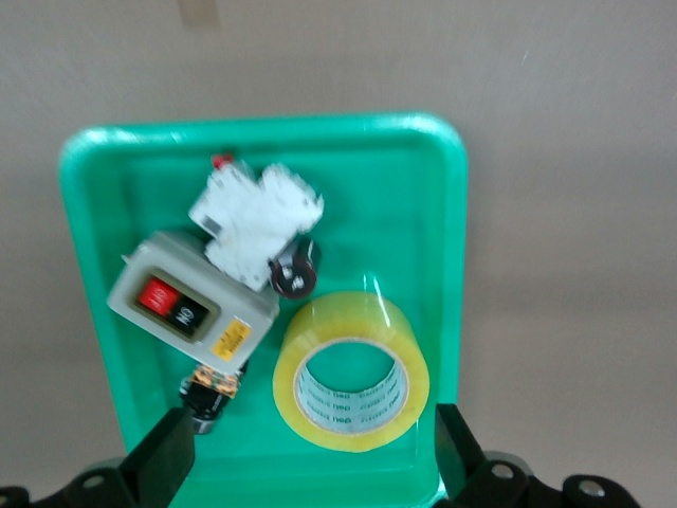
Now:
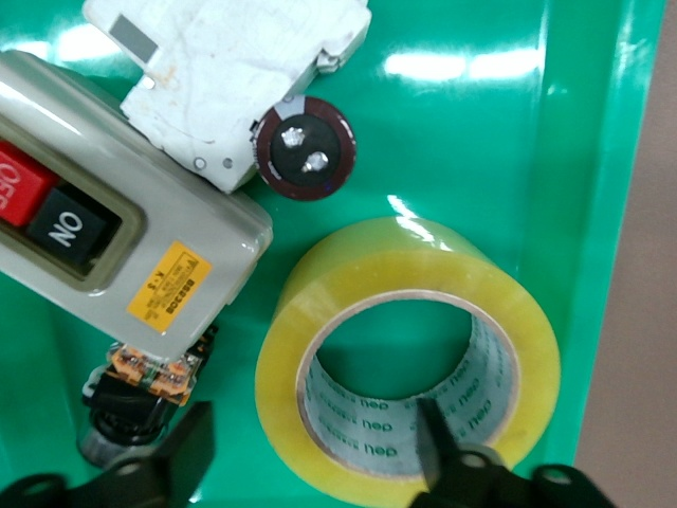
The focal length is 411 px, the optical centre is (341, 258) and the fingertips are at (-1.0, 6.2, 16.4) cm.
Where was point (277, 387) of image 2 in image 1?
[284, 387]
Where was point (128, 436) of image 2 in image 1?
[203, 415]
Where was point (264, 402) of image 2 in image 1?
[278, 395]
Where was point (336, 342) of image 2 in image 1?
[318, 360]
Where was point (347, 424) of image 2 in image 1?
[323, 406]
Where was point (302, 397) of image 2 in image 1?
[297, 392]
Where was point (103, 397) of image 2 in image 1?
[191, 394]
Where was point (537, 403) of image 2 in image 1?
[418, 393]
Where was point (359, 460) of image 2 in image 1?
[329, 425]
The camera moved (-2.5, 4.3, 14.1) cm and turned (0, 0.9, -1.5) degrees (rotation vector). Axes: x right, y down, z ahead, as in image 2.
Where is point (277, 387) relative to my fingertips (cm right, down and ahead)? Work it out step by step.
In image 1: (284, 387)
Lens distortion: small
Corrected for the turn = (284, 387) rotated by (0, -0.9, 1.5) degrees = (274, 386)
Shift in x = 274 - 277 = -3 px, too small to triangulate
Depth ≈ 14.5 cm
Right of the camera = (x - centre x) · depth / focal length = (277 - 341) · 14.5 / 411 = -2.3 cm
Down from the camera = (y - centre y) · depth / focal length = (387 - 258) · 14.5 / 411 = 4.6 cm
From the fingertips = (right, down, depth) - fingertips = (-2.3, 4.6, 14.5) - (-1.0, 6.2, 16.4) = (-1.3, -1.6, -1.9) cm
Between the fingers? no
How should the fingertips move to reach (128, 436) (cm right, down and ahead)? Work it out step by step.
In image 1: (203, 415)
Lens distortion: small
Corrected for the turn = (203, 415) rotated by (0, -0.9, 1.5) degrees = (192, 412)
Shift in x = 192 - 128 = 64 px
Pixels from centre = 192 - 341 = -149 px
Depth = (focal length · move right - pixels from centre · move ahead) / shift = (411 · (-2.5) - (-149) · 14.1) / 64 = (-1027.5 - (-2100.9)) / 64 = 1073.4 / 64 = 16.8 cm
Right of the camera ≈ -8.9 cm
Down from the camera ≈ 7.3 cm
From the fingertips = (right, down, depth) - fingertips = (-8.9, 7.3, 16.8) - (-1.0, 6.2, 16.4) = (-7.9, 1.1, 0.4) cm
Between the fingers? no
